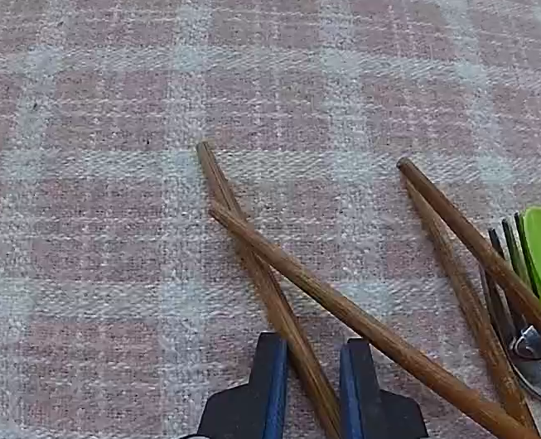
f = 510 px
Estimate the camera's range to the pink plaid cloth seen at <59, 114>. about 144 millimeters
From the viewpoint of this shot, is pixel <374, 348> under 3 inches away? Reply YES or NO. NO
